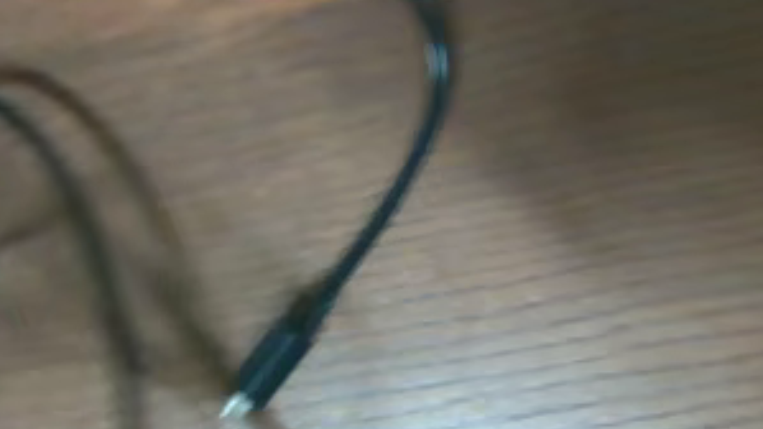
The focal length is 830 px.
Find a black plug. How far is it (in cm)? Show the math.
Location: (276, 353)
Endpoints: (230, 417), (320, 297)
Span in pixels = √((320 - 230)² + (417 - 297)²) = 150 px
Physical span ≈ 3.9 cm
Distance = focal length × physical span / span in pixels = 830 × 3.9 / 150 = 21.6 cm
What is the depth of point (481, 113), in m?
0.204
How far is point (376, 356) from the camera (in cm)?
20.9
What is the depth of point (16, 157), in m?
0.216
